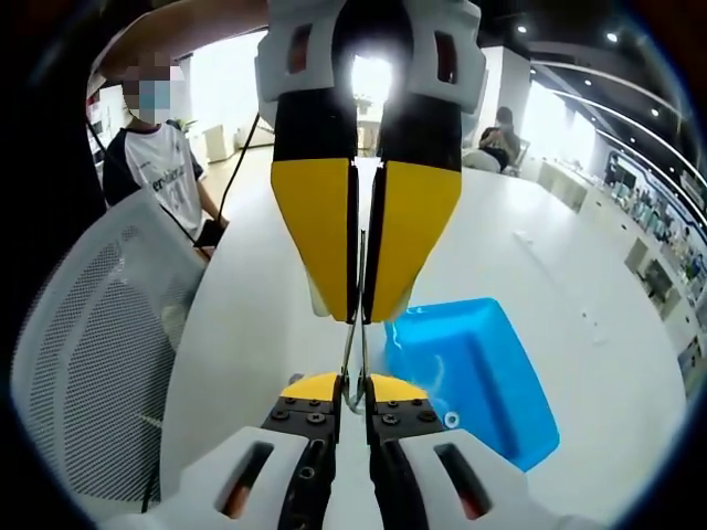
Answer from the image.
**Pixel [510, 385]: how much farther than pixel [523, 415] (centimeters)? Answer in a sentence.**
It's 2.5 cm deeper.

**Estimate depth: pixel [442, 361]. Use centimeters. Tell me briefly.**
Approximately 21.0 cm.

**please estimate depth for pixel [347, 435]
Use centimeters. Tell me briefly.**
About 15.7 cm.

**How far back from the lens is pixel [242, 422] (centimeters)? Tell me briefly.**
Approximately 15.4 cm.

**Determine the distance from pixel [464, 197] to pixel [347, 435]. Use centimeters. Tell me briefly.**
Just about 57.0 cm.

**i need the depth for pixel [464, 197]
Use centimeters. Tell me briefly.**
53.2 cm from the camera.

